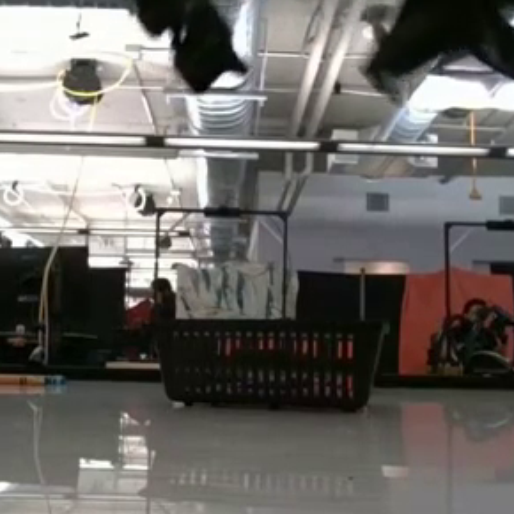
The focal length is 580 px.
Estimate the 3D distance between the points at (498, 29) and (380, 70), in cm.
9.2
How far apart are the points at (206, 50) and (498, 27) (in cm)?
23.0
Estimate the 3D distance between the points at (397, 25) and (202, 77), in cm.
22.7
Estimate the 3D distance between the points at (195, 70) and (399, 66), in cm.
18.7
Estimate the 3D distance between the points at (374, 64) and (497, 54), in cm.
10.7
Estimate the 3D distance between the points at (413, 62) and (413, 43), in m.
0.02
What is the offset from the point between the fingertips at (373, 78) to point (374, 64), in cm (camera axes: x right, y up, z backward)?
0.0, 0.8, 0.5
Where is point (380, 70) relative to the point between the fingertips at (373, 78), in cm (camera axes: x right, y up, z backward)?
0.3, 0.3, 0.9
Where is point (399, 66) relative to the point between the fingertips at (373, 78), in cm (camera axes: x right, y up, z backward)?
1.6, 0.4, 1.1
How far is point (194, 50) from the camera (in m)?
0.50
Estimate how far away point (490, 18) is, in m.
0.41
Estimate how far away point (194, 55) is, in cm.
49.8
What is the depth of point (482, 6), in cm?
40.2
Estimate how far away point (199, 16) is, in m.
0.44
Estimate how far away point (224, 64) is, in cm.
48.0
